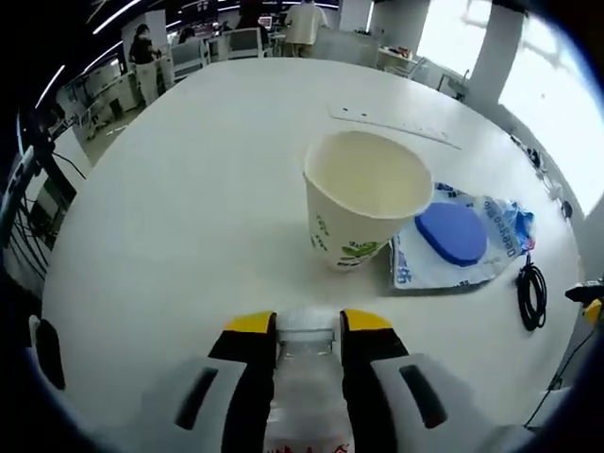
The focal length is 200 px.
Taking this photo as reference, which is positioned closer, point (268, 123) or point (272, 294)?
point (272, 294)

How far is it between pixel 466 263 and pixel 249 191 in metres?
0.23

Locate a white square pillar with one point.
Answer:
[493,52]

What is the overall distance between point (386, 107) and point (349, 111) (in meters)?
0.12

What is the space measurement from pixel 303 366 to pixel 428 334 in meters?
0.10

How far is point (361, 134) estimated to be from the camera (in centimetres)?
11.0

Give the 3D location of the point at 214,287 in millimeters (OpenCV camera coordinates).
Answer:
(-69, 47, 131)

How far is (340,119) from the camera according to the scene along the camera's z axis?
11.09 inches

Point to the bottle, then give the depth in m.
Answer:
[307,377], 0.103 m

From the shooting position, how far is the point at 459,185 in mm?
231

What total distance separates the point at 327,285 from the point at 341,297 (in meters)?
0.01

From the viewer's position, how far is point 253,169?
20.0 centimetres

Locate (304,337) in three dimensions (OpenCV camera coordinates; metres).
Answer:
(-0.002, 0.058, 0.091)

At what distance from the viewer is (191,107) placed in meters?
0.29

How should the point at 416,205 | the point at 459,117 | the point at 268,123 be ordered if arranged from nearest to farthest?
the point at 416,205
the point at 268,123
the point at 459,117

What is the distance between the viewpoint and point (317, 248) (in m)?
0.13

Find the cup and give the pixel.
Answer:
(366, 198)

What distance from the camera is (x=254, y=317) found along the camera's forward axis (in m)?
0.10

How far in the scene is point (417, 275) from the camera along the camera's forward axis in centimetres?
14.0

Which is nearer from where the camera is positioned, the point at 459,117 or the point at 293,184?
the point at 293,184
